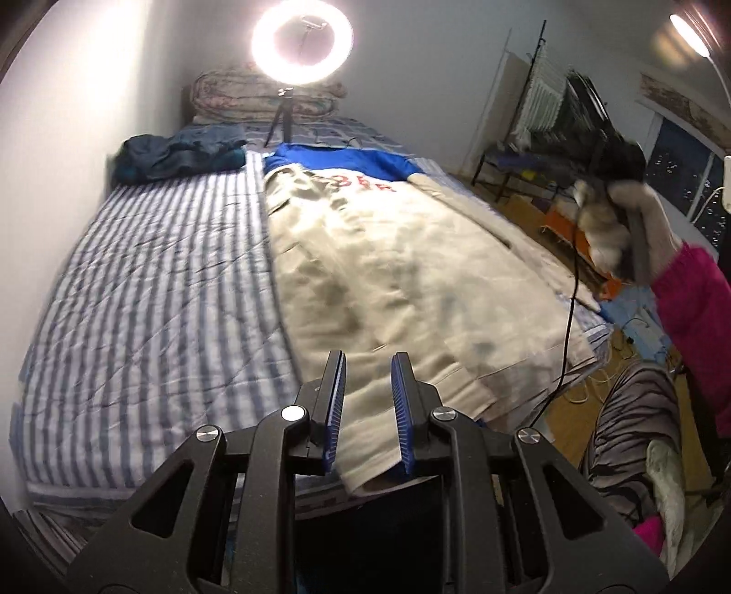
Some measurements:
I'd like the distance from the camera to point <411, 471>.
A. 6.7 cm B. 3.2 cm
A
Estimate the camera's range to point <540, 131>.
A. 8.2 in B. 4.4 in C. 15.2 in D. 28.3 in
A
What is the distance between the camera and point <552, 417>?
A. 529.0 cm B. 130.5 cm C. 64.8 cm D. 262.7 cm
C
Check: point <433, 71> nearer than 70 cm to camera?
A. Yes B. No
B
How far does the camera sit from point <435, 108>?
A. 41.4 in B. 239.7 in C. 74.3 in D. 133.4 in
C
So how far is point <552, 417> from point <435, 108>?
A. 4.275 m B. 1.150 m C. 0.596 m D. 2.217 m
D
